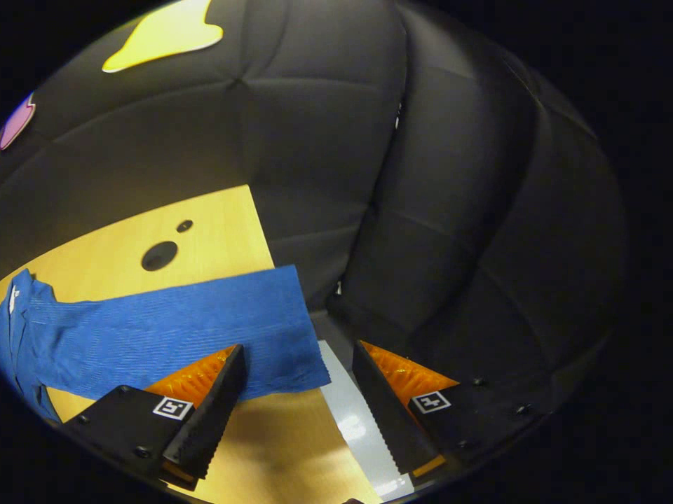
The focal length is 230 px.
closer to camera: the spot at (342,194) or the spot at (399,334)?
The spot at (342,194).
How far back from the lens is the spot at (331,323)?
Approx. 0.766 metres.
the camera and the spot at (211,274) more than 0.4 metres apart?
Nope.
